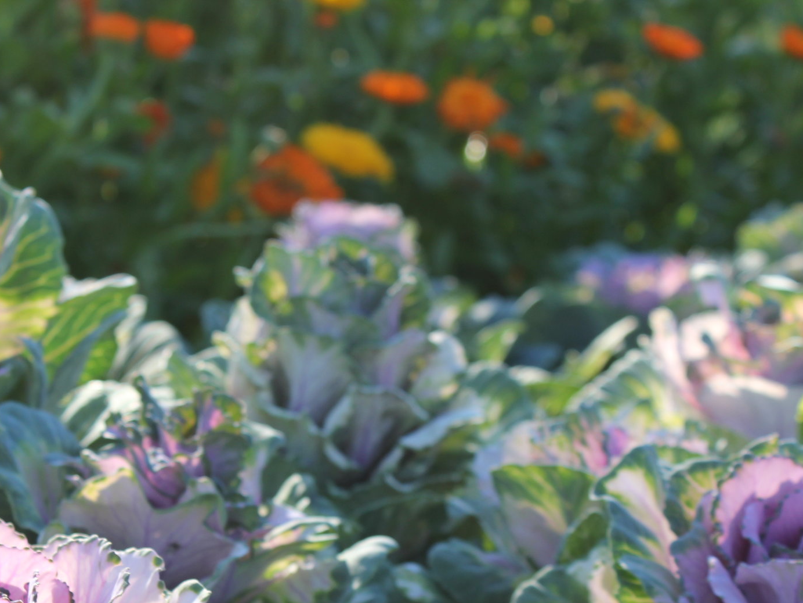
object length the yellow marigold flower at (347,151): 6.8 centimetres.
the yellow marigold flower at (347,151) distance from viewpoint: 112.4 centimetres.
